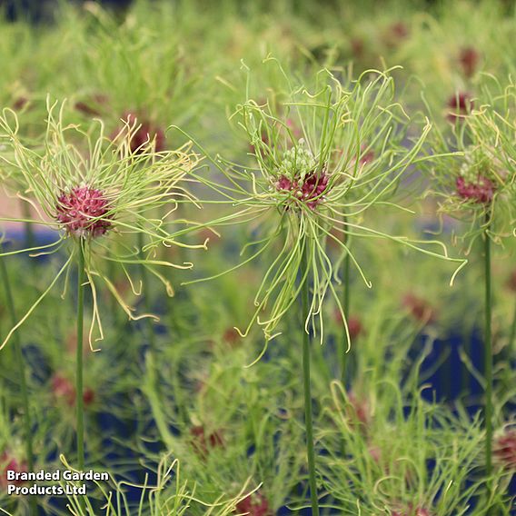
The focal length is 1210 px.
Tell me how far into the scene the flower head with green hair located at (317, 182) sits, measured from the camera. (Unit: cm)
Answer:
45.3 cm.
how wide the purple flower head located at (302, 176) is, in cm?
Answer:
2.4 cm.
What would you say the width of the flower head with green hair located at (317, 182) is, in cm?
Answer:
11.1 cm.
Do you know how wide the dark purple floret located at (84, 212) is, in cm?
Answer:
2.3 cm.
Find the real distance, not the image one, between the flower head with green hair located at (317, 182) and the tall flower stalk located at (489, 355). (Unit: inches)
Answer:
4.9 in.
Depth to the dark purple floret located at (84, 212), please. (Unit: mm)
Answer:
462 mm.
